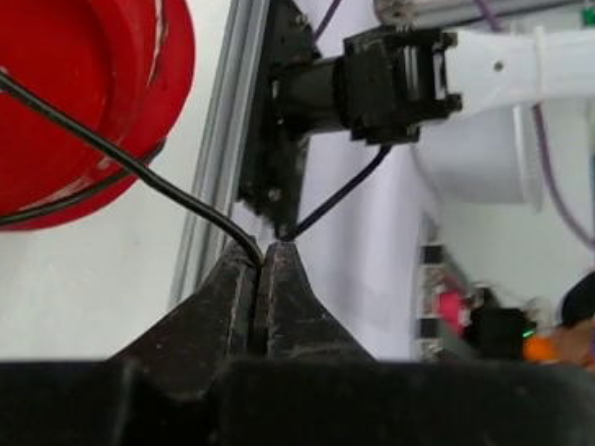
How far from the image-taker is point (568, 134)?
2263 millimetres

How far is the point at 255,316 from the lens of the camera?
0.324 ft

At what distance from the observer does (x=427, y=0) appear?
0.830m

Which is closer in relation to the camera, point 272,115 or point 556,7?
point 272,115

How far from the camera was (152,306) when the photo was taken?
0.396 m

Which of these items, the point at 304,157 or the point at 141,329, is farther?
the point at 304,157

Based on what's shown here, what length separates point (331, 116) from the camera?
51.3 cm

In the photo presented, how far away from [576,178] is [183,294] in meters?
2.041

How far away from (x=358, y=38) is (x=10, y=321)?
31.2cm

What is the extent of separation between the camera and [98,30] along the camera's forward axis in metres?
0.139

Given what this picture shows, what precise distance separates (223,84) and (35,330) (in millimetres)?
239

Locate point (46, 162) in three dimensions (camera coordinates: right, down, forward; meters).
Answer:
(-0.060, -0.015, 0.152)

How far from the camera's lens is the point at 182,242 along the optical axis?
1.399ft

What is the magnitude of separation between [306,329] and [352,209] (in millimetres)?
612

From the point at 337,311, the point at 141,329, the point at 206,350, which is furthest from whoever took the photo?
the point at 337,311

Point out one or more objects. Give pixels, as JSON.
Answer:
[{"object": "thin black cable", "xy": [25, 97]}]

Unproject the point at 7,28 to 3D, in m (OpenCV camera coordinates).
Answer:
(-0.062, -0.041, 0.133)

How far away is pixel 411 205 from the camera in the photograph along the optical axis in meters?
0.907
